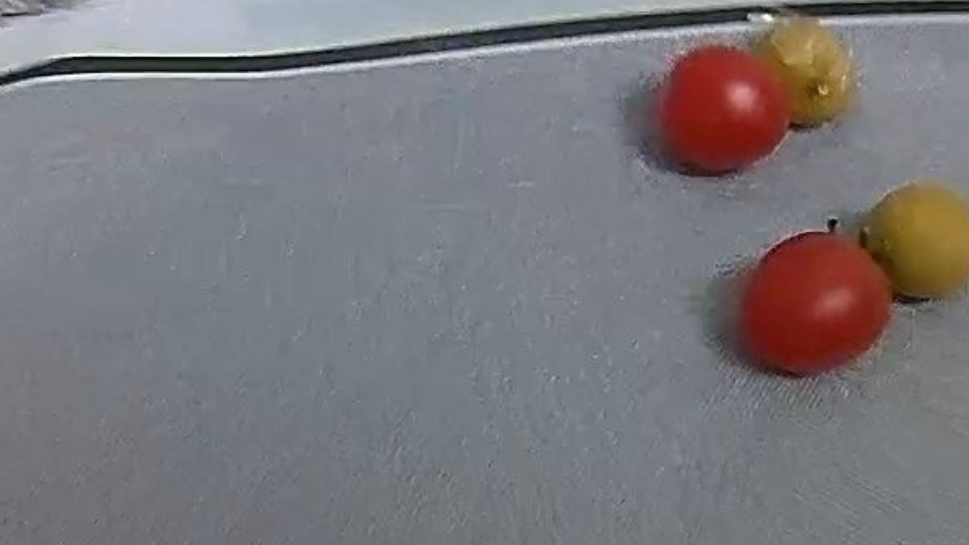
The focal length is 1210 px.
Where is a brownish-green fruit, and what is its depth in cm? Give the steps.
Position in the image: (924, 231)
Opposite edges: (894, 190), (960, 290)
Size in the image = √((960 - 894)² + (290 - 190)²) = 120 px
Actual size ≈ 2.7 cm
Distance = focal length · actual size / size in the image = 1210 · 2.7 / 120 = 27.2 cm
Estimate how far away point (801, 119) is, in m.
0.284
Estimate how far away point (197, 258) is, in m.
0.253
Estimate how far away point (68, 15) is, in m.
0.283
